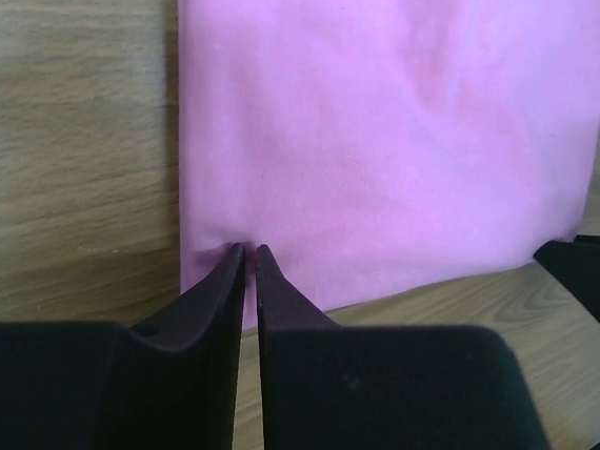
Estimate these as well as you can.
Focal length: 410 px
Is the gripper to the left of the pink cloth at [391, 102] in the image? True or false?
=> true
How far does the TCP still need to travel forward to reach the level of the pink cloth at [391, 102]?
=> Around 2.1 inches forward.
